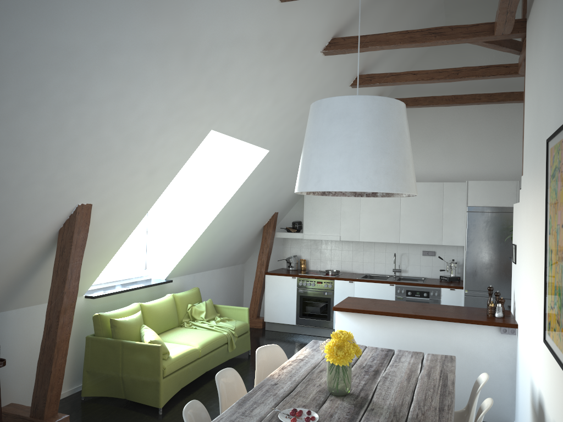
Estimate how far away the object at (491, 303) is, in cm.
471.5
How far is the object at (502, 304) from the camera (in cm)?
463.8
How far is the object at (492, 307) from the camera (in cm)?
464.0
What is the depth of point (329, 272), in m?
7.676
